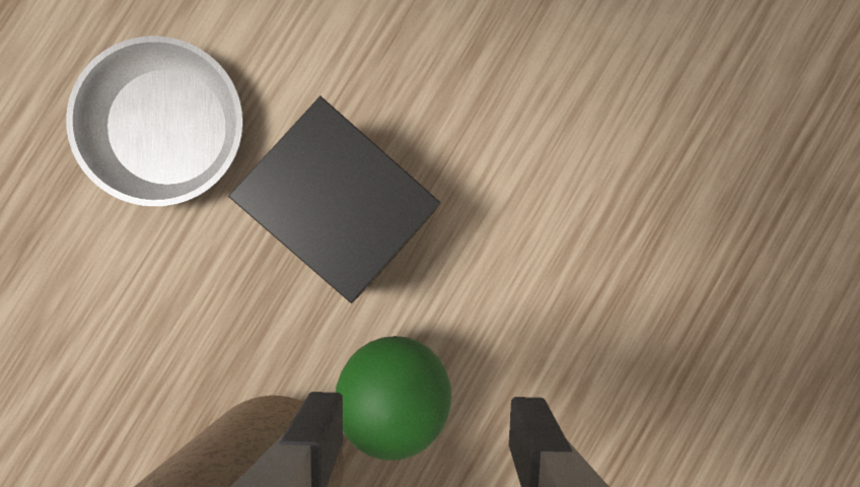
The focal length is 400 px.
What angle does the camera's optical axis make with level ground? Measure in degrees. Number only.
87
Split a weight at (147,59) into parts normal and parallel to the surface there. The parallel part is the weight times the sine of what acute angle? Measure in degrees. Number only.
37
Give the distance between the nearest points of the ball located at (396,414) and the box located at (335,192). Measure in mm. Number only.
23
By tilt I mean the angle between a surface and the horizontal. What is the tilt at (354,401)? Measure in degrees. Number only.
38
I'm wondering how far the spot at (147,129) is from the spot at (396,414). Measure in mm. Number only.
198
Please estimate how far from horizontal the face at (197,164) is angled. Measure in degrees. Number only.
0
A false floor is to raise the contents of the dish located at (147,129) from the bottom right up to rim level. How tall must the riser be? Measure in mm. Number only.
10
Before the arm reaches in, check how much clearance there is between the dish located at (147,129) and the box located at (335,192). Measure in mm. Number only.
23
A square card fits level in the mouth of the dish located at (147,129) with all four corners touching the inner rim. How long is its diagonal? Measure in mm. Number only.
82
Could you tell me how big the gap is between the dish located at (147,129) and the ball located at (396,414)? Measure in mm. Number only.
113
